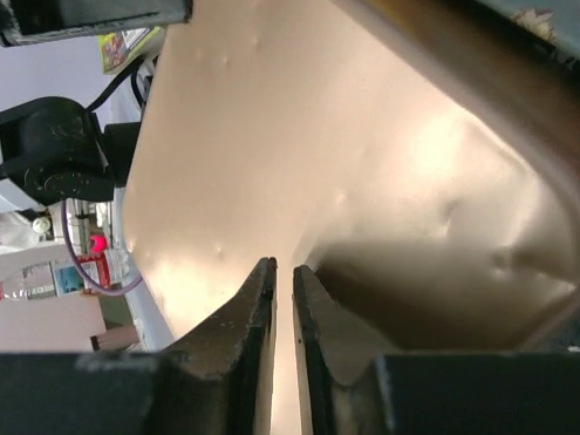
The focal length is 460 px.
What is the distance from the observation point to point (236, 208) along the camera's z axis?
0.601 ft

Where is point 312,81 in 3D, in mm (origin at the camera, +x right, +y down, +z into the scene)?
(7, -42, 141)

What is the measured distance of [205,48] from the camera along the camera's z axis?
0.610 feet

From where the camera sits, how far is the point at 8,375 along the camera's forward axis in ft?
0.109

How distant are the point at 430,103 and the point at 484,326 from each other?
0.181ft

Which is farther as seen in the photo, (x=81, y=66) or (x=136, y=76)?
(x=81, y=66)

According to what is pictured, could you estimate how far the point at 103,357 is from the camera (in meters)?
0.034

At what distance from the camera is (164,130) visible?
22.3 cm

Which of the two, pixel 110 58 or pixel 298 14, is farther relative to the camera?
pixel 110 58

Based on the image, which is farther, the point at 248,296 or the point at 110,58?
the point at 110,58

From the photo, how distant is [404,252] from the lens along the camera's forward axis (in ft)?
0.402

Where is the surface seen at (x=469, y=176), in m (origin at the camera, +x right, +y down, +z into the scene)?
(0.042, -0.010, 0.106)

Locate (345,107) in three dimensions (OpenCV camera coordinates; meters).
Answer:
(0.016, -0.032, 0.132)

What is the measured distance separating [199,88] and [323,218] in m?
0.089

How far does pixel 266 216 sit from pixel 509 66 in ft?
0.298

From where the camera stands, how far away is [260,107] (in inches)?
6.46

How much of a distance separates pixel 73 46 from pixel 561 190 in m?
0.708

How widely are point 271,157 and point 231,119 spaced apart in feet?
0.095

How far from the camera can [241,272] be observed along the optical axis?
0.185m

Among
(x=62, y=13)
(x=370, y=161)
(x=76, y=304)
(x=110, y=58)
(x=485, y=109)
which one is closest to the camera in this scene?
(x=485, y=109)

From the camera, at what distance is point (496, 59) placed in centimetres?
12.4

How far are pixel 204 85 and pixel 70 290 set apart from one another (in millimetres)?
722

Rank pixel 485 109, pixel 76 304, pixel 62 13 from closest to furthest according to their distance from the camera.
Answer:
pixel 485 109
pixel 62 13
pixel 76 304
